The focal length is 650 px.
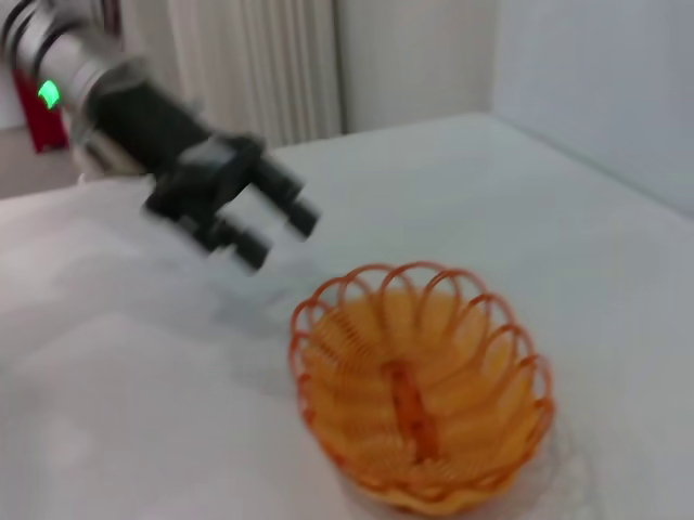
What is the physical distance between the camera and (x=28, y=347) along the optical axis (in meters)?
0.44

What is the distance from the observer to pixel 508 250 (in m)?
0.49

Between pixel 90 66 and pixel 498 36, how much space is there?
0.49 metres

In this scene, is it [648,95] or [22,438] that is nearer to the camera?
[22,438]

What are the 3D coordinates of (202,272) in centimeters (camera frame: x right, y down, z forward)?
(-11.6, 0.8, 50.2)

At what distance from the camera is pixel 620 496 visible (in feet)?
0.97

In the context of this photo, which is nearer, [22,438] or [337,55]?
[22,438]

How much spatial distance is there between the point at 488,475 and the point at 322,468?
8.6 cm

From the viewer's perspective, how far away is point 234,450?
33.9 cm

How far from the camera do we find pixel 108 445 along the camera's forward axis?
349mm

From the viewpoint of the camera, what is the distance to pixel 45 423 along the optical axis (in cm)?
36.9

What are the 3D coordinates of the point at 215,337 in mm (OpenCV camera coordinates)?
(-90, 49, 426)

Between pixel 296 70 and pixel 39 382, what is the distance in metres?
1.08

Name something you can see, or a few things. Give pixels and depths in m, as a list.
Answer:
- basket (423, 402): 0.346 m

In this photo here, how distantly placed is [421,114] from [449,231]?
0.55 metres

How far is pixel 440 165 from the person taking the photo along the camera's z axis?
650mm

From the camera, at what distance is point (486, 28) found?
2.580 ft

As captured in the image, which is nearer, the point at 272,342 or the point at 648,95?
the point at 272,342
